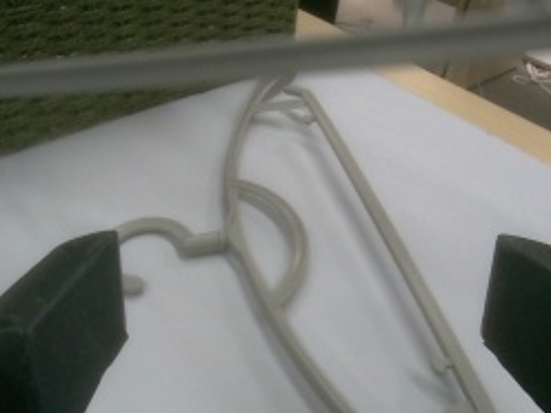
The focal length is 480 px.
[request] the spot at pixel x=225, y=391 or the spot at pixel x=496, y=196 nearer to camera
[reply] the spot at pixel x=225, y=391
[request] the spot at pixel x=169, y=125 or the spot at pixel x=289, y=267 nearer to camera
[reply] the spot at pixel x=289, y=267
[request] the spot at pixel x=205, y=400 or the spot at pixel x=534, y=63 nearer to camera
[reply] the spot at pixel x=205, y=400
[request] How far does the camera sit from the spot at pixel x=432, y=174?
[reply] 39.4 centimetres
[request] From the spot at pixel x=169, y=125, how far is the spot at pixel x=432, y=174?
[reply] 22.4 centimetres
